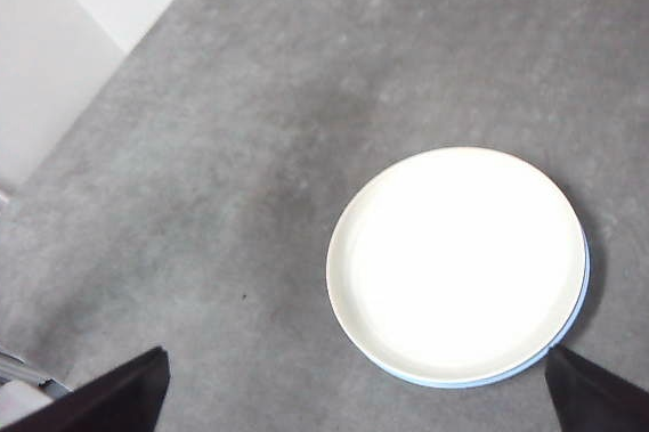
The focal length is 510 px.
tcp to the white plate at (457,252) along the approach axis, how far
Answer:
0.297m
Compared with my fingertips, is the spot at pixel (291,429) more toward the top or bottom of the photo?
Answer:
bottom
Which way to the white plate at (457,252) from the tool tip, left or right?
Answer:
right
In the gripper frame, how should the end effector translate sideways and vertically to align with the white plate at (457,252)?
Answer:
0.085m to the right and 0.096m down
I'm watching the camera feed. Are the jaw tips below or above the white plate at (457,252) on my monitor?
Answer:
below
